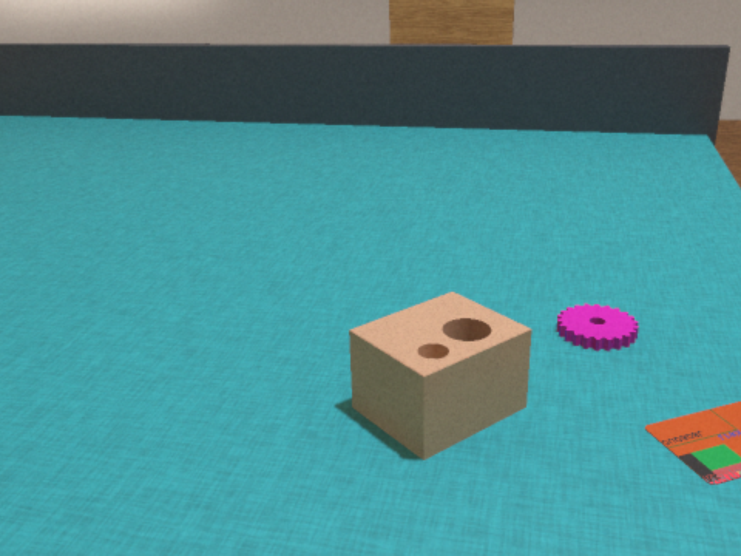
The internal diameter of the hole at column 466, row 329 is 3 centimeters.
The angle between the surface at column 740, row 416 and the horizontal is 0°.
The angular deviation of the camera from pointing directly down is 66°.
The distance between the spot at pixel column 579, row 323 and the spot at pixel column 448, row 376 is 17 centimeters.
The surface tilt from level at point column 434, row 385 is 90°.
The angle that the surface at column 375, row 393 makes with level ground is 90°.
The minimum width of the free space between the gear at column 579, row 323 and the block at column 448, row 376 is 8 centimeters.
